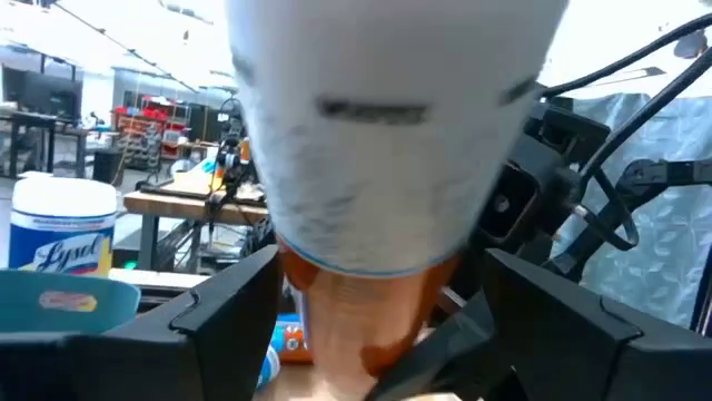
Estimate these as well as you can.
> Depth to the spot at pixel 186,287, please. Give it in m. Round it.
0.7
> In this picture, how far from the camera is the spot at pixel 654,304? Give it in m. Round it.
1.6
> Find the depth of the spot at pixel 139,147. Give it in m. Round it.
4.6
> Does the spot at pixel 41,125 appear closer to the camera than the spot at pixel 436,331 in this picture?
no
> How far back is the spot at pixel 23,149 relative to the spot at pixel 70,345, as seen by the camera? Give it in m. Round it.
4.3
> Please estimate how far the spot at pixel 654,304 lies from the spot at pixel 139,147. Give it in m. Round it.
5.3
